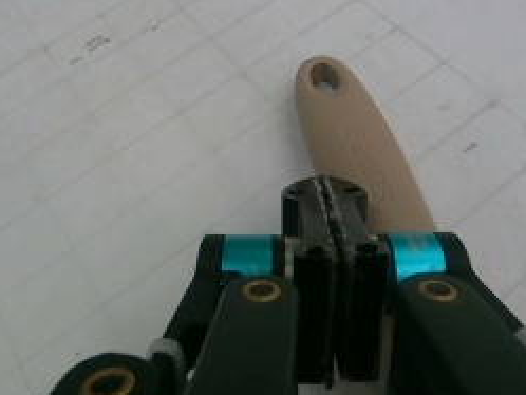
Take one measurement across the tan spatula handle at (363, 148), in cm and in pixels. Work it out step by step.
Physical span ≈ 1.9 cm
Opposite edges: (316, 172), (392, 134)
Span in the image = √((392 − 316)² + (172 − 134)²) = 85 px
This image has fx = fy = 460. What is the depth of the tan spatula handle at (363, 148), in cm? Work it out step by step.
Distance from the camera = focal length × physical span ÷ span in the image = 460 × 1.9 ÷ 85 = 10.3 cm
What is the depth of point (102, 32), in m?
0.163
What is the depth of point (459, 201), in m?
0.118
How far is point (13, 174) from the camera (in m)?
0.140
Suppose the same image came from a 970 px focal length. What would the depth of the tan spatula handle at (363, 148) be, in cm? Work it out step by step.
Distance from the camera = focal length × physical span ÷ span in the image = 970 × 1.9 ÷ 85 = 21.7 cm
